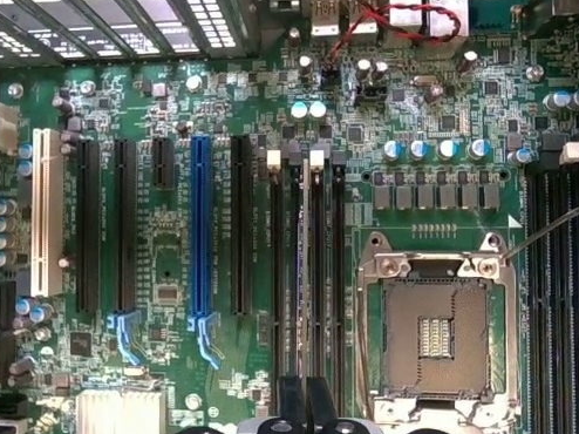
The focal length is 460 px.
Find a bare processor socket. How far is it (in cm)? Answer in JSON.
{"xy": [438, 333], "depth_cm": 22.7}
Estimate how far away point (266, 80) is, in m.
0.241
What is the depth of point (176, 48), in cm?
23.3
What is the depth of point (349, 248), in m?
0.233
